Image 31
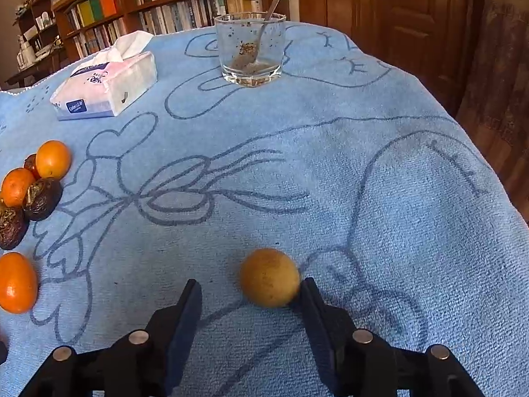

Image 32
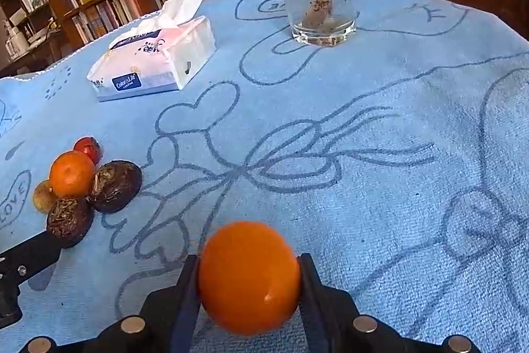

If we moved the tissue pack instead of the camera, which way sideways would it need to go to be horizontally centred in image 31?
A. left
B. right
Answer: B
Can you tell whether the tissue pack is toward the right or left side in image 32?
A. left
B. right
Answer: A
